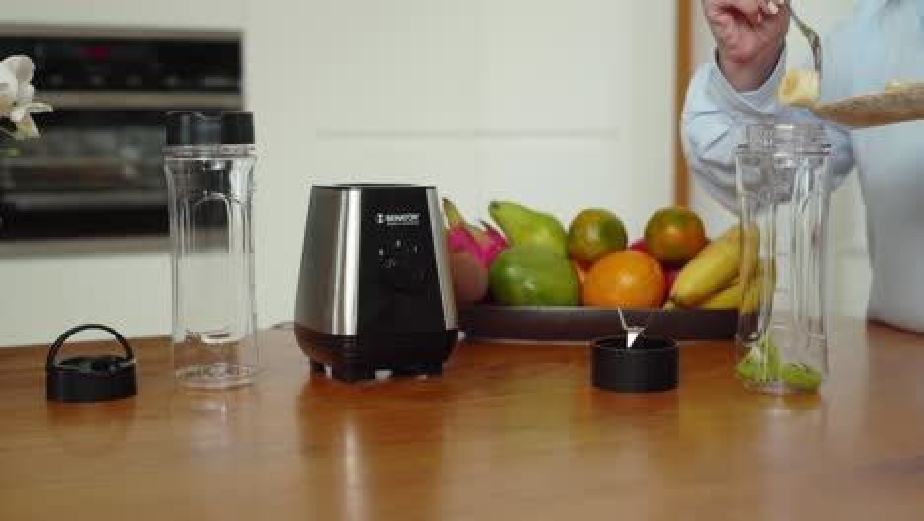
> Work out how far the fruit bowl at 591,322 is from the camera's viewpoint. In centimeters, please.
158 cm
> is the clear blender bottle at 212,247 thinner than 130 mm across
Yes
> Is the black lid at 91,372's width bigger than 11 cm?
No
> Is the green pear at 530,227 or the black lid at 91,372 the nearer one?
The black lid
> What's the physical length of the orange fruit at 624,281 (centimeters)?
8 cm
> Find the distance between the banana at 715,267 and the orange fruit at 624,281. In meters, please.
0.09 m
